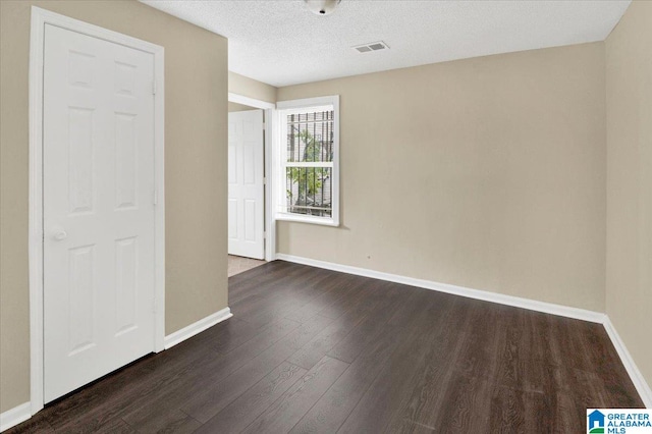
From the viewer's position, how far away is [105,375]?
2301mm

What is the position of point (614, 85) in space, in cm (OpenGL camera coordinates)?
(227, 104, -279)

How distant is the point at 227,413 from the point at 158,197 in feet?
5.03

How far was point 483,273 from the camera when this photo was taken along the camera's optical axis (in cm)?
371

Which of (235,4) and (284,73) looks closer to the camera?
(235,4)

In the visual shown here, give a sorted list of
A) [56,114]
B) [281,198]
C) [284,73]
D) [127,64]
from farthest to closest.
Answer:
[281,198] → [284,73] → [127,64] → [56,114]

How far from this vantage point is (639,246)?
88.3 inches

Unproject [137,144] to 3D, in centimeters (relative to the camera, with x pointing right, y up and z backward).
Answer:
(-129, 50, -242)

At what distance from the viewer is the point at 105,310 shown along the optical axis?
7.49 ft

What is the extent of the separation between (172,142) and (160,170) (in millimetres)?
252

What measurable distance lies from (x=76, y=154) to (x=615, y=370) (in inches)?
147

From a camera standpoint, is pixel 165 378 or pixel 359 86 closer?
pixel 165 378

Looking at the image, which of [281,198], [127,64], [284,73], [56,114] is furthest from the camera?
[281,198]

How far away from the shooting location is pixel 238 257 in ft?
17.7

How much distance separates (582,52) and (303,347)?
348 centimetres

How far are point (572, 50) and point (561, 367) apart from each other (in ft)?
8.82

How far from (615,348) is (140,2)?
425 centimetres

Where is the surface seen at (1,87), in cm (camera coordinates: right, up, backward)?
(-163, 65, -178)

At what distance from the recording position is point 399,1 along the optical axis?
2441 millimetres

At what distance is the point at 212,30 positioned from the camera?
2916 millimetres

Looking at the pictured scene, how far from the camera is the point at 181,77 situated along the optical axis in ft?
8.93

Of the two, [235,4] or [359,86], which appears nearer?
[235,4]

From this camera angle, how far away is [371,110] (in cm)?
428
